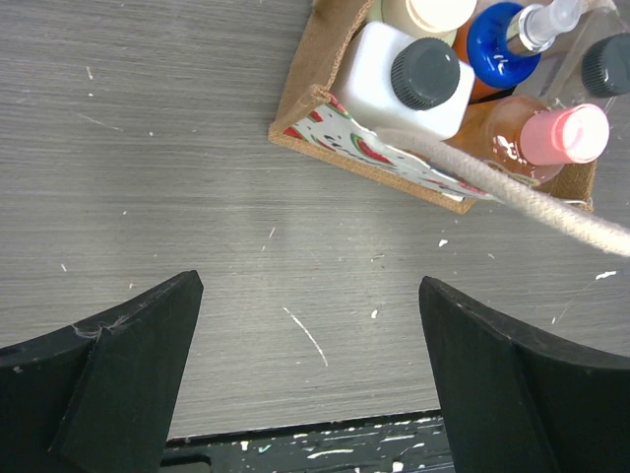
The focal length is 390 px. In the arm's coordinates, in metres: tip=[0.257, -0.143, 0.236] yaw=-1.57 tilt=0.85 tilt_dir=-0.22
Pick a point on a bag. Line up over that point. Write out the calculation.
Bag: at (305, 108)
Going straight down, the gripper lands at: (254, 240)
Gap right in the picture ≈ 0.020 m
Gap up in the picture ≈ 0.092 m
Picture right, in the arm's axes = (cos(yaw), sin(yaw)) = (cos(-1.57), sin(-1.57)) = (0.001, -1.000)
Picture up, in the arm's axes = (-sin(yaw), cos(yaw)) = (1.000, 0.001)
Move = gap right × picture right + gap up × picture up = 0.020 × (0.001, -1.000) + 0.092 × (1.000, 0.001) = (0.092, -0.020) m
Target = tip + move = (0.257, -0.143) + (0.092, -0.020) = (0.349, -0.163) m
Length of the move = √(0.092² + (-0.020)²) = 0.094 m
Lined up to begin with (within 0.02 m)? 0.094 ≥ 0.02, so no
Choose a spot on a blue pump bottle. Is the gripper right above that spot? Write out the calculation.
Blue pump bottle: at (497, 44)
Going straight down, the gripper lands at: (254, 240)
Gap right in the picture ≈ 0.143 m
Gap up in the picture ≈ 0.137 m
Picture right, in the arm's axes = (cos(yaw), sin(yaw)) = (cos(-1.57), sin(-1.57)) = (0.001, -1.000)
Picture up, in the arm's axes = (-sin(yaw), cos(yaw)) = (1.000, 0.001)
Move = gap right × picture right + gap up × picture up = 0.143 × (0.001, -1.000) + 0.137 × (1.000, 0.001) = (0.137, -0.143) m
Target = tip + move = (0.257, -0.143) + (0.137, -0.143) = (0.394, -0.286) m
Length of the move = √(0.137² + (-0.143)²) = 0.198 m
Lined up (within 0.02 m)? 0.198 ≥ 0.02, so no
